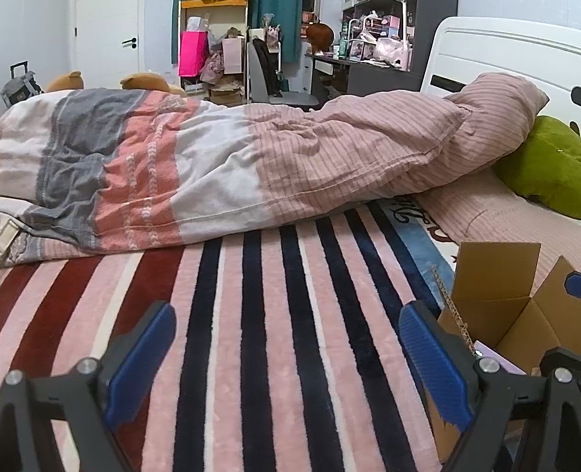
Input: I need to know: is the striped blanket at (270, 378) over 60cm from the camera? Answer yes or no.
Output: no
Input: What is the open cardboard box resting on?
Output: The bed
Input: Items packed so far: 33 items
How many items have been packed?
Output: 33 items
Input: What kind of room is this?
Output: It looks like a bedroom, with a desk and shelves in the background.
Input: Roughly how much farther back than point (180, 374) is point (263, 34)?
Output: 183.8cm
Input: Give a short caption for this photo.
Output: A robot gripper reaches over a bed with striped bedding and an open cardboard box.
